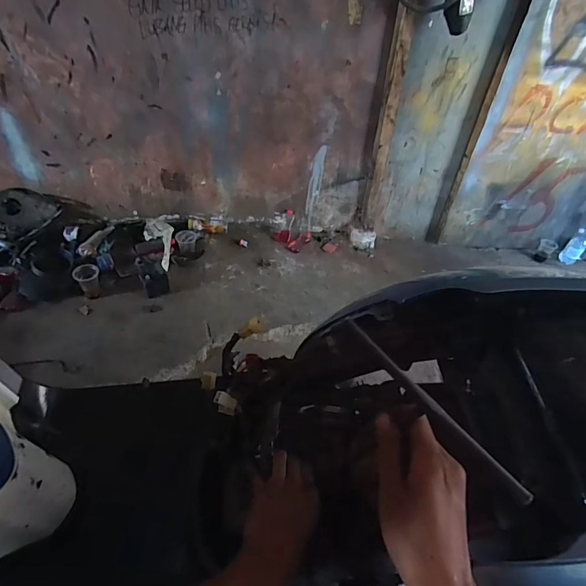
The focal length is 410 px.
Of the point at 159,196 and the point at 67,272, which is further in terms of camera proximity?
the point at 159,196

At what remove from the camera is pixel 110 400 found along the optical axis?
2.455ft

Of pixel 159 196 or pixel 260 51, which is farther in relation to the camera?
pixel 159 196

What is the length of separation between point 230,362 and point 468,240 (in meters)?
1.58

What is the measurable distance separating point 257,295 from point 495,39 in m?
1.17

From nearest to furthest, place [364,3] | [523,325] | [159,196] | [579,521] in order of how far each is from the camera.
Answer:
[579,521]
[523,325]
[364,3]
[159,196]

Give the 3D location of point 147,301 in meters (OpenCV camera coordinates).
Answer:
(-0.463, 0.027, 1.304)

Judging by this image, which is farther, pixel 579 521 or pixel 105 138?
pixel 105 138

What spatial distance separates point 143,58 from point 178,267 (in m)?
0.64

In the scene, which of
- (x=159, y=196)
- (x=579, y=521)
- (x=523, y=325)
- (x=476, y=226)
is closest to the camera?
(x=579, y=521)

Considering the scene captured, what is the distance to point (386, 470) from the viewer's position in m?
0.35

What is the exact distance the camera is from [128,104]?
1.31m

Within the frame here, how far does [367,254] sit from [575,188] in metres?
0.91

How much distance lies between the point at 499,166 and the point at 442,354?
140.5 centimetres

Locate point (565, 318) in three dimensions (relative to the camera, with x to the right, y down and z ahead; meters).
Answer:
(0.312, 0.029, 0.470)

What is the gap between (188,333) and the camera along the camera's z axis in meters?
1.23

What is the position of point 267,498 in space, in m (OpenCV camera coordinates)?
(-0.029, 0.238, 0.476)

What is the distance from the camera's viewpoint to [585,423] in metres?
0.40

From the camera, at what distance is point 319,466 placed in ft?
1.89

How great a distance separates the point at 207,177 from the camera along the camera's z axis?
1.53m

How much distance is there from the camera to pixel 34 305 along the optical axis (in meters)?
1.25

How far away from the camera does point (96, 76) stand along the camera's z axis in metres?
1.24

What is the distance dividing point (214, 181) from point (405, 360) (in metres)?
1.22
